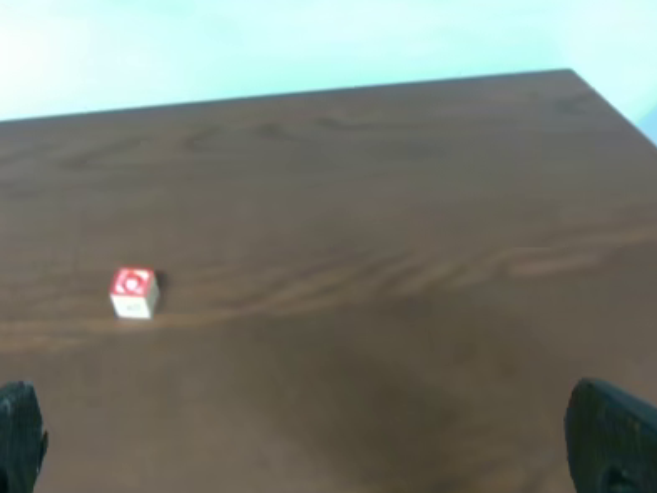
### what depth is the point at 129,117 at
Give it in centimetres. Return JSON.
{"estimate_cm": 65.8}

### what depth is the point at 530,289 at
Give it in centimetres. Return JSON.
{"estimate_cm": 50.0}

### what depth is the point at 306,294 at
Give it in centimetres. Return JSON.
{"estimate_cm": 48.3}

